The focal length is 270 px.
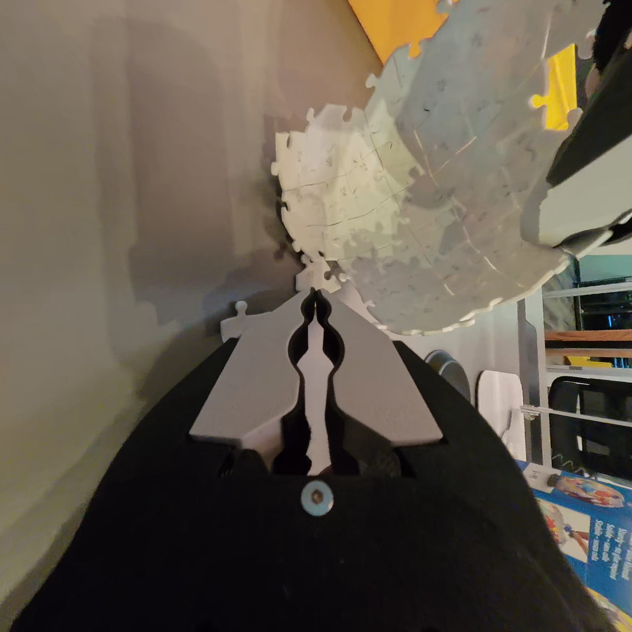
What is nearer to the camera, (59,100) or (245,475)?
(245,475)

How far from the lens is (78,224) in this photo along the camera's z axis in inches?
3.68

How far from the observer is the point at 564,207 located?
0.09 meters

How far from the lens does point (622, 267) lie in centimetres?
441.0

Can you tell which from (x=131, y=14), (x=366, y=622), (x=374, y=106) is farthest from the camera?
(x=374, y=106)

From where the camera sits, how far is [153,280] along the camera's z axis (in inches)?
4.22

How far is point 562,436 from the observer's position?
1302mm

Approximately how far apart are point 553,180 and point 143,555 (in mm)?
131

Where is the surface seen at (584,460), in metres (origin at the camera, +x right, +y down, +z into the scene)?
(1.512, 0.816, 1.492)

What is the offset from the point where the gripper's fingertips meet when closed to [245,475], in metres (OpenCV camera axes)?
(-0.015, 0.047, -0.099)

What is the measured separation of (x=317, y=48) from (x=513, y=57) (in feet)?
0.44

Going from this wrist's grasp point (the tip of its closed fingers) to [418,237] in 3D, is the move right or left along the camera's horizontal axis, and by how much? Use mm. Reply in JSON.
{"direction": "right", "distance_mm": 58}

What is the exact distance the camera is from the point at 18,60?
87 millimetres

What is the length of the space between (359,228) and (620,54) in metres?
0.12

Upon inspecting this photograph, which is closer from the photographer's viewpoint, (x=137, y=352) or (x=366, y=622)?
(x=366, y=622)

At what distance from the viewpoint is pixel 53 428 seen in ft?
0.28

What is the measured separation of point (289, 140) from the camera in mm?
136

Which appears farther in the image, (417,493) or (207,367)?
(207,367)

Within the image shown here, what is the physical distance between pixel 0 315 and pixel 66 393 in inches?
1.18

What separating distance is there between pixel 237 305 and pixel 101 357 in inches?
2.11

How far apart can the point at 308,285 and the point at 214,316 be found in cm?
5.8

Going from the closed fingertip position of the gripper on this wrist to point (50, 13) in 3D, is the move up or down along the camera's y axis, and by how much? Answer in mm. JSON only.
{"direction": "up", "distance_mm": 92}

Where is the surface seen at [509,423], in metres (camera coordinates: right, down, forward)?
(0.257, 0.142, 0.352)

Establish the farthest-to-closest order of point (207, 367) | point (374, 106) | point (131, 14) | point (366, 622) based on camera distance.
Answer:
point (374, 106)
point (131, 14)
point (207, 367)
point (366, 622)

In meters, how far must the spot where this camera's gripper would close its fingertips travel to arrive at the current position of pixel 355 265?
0.03

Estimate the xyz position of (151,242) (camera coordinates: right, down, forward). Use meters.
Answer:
(-0.067, -0.030, 0.108)

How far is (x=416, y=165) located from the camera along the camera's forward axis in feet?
0.49
